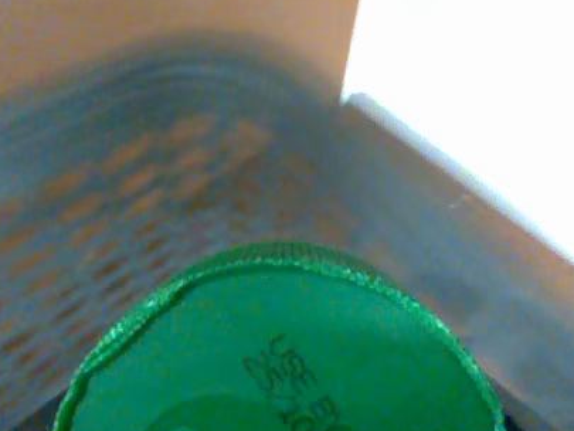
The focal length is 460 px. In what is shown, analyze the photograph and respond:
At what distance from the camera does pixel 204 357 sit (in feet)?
0.202

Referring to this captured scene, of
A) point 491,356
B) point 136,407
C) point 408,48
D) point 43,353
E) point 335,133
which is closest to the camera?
point 136,407

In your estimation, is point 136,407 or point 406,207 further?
point 406,207

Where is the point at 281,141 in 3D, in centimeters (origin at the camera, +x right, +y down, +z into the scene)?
(-0.8, -9.5, 59.5)

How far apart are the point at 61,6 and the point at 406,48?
39.1cm

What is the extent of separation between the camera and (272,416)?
0.201 feet

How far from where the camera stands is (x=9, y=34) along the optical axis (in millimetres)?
308

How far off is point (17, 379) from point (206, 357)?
402 millimetres

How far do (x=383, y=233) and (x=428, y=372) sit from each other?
48.5cm

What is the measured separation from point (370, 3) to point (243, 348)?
1.910 ft

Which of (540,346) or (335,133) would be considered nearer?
(540,346)

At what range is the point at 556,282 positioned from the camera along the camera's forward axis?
522 mm

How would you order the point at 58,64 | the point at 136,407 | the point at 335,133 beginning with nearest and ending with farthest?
the point at 136,407, the point at 58,64, the point at 335,133

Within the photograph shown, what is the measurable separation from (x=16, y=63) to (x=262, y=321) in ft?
1.101

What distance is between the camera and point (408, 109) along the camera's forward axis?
610mm

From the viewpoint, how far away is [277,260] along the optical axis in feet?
0.206

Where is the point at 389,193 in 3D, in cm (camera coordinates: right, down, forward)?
(12.6, -2.7, 57.2)

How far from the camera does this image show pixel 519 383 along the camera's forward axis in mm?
451

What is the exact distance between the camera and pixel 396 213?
55.6cm

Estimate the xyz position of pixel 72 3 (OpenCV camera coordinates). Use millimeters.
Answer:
(-152, -150, 327)

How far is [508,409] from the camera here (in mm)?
71

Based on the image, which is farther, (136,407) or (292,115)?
(292,115)
